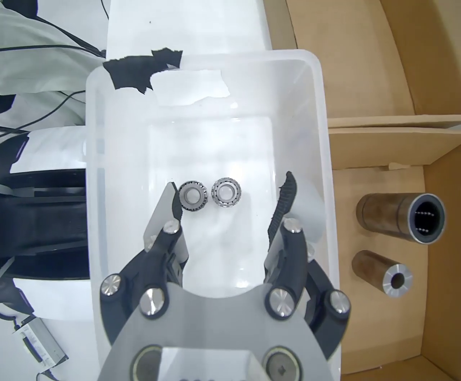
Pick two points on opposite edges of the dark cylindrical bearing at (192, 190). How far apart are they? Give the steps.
Physical span ≈ 3.7 cm
Endpoints: (190, 180), (196, 210)
Apparent span = sqrt((196 - 190)^2 + (210 - 180)^2) = 31 px
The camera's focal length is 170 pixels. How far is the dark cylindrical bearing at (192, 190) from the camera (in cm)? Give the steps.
Depth = focal length * physical span / apparent span = 170 * 3.7 / 31 = 20.3 cm
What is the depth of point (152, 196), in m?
0.227
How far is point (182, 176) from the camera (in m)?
0.228
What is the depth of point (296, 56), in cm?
13.5
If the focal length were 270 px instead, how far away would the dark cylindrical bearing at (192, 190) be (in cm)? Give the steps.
Depth = focal length * physical span / apparent span = 270 * 3.7 / 31 = 32.2 cm
